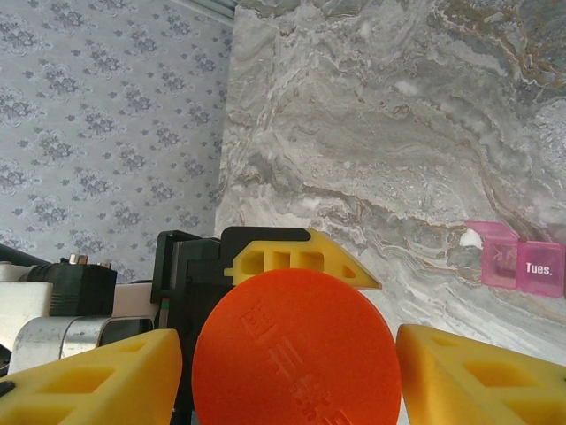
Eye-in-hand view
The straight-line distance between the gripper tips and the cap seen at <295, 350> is 0.014 m.
